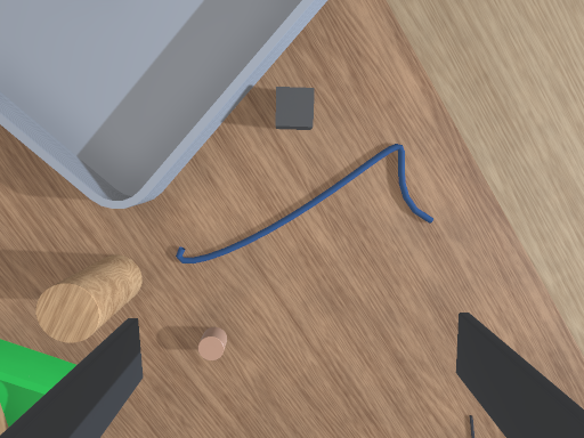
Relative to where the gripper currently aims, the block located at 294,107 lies 0.0 in left and 4.1 in up.
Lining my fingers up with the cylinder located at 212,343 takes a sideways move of 3.1 in left.
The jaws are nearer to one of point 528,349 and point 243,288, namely point 243,288.
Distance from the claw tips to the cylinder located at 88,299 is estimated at 8.5 in.
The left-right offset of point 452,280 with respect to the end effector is 6.0 in right.
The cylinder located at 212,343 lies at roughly 13.6 in from the camera.
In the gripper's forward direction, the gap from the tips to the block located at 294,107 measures 8.0 in.
